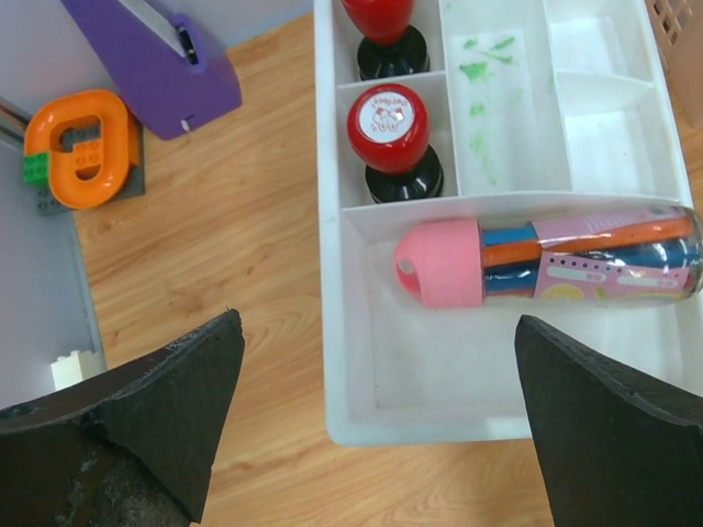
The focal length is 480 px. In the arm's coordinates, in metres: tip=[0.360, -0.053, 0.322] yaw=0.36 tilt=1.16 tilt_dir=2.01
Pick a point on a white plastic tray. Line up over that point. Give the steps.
White plastic tray: at (554, 139)
Going straight down, the gripper lands at: (414, 352)
Gap right in the picture ≈ 0.076 m
Gap up in the picture ≈ 0.104 m
Picture right, in the arm's axes = (cos(yaw), sin(yaw)) = (cos(0.36), sin(0.36)) = (0.936, 0.352)
Picture up, in the arm's axes = (-sin(yaw), cos(yaw)) = (-0.352, 0.936)
Move = gap right · picture right + gap up · picture up = 0.076 · (0.936, 0.352) + 0.104 · (-0.352, 0.936) = (0.035, 0.124) m
Target = tip + move = (0.360, -0.053) + (0.035, 0.124) = (0.395, 0.071) m
Length of the move = √(0.035² + 0.124²) = 0.129 m
Lined up already (within 0.02 m)? 0.129 ≥ 0.02, so no
